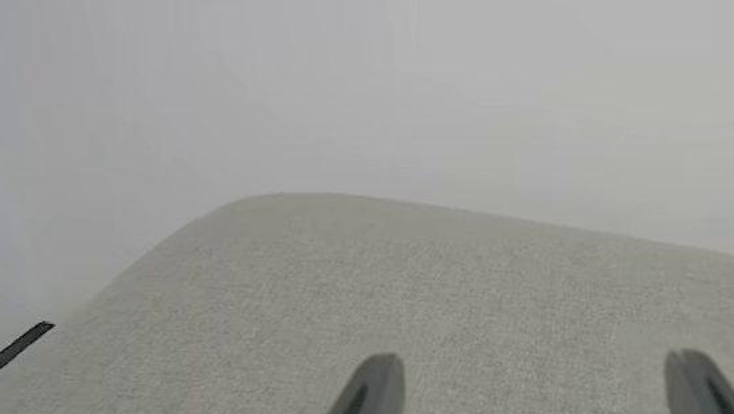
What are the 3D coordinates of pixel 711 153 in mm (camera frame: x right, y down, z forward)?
(299, -51, 537)

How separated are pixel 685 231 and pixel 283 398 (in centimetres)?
43.5

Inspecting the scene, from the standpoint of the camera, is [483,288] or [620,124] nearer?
[483,288]

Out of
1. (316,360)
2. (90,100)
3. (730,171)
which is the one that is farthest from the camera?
(90,100)

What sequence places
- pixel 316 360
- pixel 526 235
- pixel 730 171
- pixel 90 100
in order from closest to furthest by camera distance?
pixel 316 360
pixel 526 235
pixel 730 171
pixel 90 100

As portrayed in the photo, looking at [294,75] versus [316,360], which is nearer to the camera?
[316,360]

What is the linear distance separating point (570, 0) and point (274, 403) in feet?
1.304

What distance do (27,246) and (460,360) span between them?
61.7 cm

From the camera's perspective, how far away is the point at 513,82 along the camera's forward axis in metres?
0.566

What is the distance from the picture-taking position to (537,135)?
579mm

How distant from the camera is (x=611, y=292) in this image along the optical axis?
35.9cm

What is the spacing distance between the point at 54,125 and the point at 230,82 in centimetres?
18.6

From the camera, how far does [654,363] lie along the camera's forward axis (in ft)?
0.981

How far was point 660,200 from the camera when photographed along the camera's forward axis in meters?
0.568

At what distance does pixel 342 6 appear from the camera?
0.582m

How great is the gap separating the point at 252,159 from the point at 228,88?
0.222 ft

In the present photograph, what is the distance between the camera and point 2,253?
78.6 centimetres

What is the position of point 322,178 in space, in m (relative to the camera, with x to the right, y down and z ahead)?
(-0.041, -0.027, 0.658)

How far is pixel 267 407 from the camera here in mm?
292

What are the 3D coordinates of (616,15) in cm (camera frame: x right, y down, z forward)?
(19.9, -15.8, 51.8)

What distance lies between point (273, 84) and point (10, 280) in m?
0.390

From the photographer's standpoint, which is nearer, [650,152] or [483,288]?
[483,288]

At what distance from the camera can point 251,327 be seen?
346 millimetres
